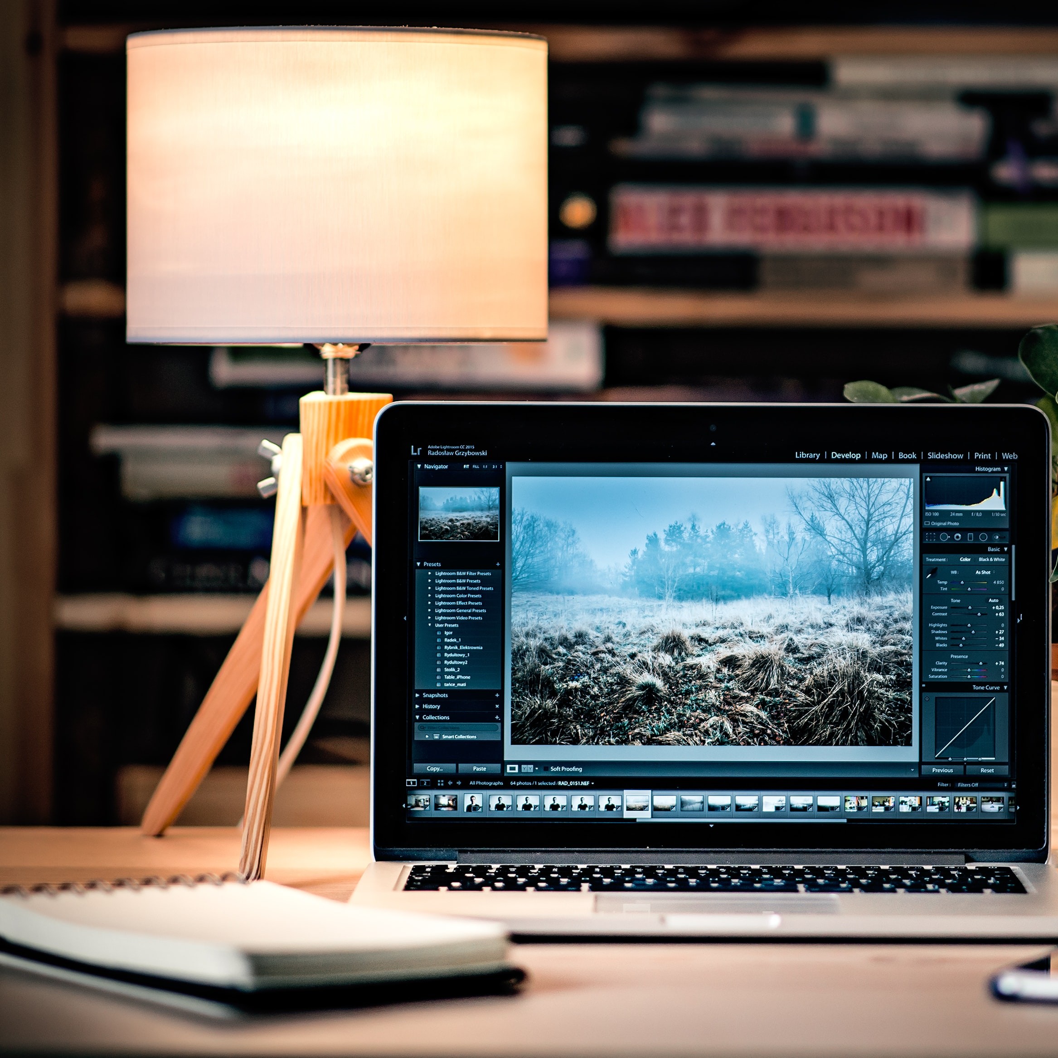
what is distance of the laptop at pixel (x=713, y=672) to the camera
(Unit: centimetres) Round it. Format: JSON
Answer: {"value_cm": 102}
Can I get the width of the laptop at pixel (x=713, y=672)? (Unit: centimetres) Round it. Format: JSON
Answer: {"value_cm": 32}
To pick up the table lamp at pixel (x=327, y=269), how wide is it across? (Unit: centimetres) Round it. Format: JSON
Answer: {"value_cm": 20}
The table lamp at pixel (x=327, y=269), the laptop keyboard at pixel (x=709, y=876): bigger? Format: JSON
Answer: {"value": "table lamp"}
